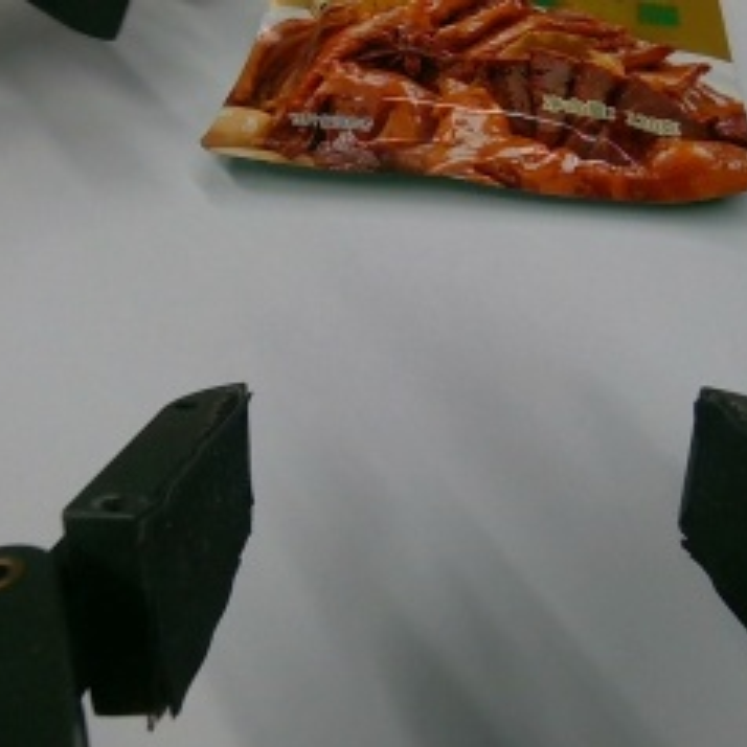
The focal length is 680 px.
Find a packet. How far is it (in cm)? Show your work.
Location: (491, 92)
Edge pixels: (227, 102), (739, 102)
Size in pixels = 739 - 227 = 512 px
True size ~ 16.1 cm
Depth = focal length * true size / size in pixels = 680 * 16.1 / 512 = 21.4 cm
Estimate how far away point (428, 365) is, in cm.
17.2
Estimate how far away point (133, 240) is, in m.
0.202
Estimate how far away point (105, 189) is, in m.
0.214
